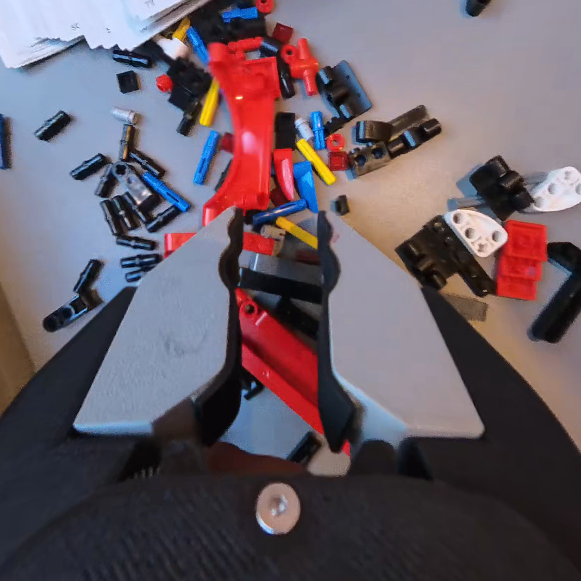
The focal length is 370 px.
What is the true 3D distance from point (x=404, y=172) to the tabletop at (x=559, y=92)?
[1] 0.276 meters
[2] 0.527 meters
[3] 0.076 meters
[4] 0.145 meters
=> 3
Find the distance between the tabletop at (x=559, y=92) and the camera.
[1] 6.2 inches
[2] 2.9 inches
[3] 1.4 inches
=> 1
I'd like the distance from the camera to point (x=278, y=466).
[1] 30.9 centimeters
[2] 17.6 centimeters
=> 2
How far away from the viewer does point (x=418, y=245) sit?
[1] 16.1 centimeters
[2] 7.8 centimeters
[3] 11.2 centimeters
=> 1
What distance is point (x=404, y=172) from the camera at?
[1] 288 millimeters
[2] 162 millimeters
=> 2
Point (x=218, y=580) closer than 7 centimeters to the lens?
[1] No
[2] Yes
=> 2
